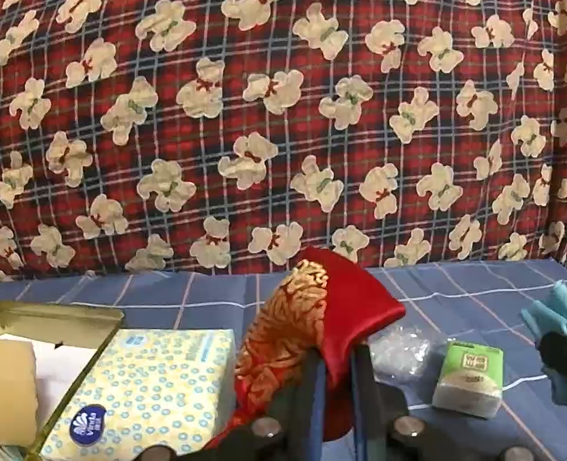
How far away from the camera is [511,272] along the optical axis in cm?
47.9

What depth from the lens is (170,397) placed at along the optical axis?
0.17 metres

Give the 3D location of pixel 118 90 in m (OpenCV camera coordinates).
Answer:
(-0.211, -0.178, 0.391)

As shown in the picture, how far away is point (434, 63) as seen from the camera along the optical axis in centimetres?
44.8

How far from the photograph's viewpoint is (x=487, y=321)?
0.34 m

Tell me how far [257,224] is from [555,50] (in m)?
0.61

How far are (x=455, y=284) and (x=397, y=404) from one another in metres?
0.42

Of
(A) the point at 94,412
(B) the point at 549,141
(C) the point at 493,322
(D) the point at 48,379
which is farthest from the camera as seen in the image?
(B) the point at 549,141

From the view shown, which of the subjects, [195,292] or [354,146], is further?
[354,146]

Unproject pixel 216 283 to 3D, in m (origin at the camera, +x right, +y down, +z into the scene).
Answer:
(-0.087, 0.066, 0.449)

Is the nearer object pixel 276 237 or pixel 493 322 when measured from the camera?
pixel 493 322

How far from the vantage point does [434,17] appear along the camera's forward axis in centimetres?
42.5

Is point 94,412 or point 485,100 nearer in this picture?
point 94,412

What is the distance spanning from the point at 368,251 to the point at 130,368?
395mm

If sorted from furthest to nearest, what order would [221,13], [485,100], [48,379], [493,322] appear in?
[485,100]
[221,13]
[493,322]
[48,379]

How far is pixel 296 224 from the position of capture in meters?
0.49

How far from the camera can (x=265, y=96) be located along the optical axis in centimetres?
42.6

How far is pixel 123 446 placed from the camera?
13.4 centimetres

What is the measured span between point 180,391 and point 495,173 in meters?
0.54

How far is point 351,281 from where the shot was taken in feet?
0.41

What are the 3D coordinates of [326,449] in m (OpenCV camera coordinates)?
(0.023, 0.136, 0.192)

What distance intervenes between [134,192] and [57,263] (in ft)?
0.56

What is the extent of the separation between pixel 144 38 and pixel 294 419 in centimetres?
45.3
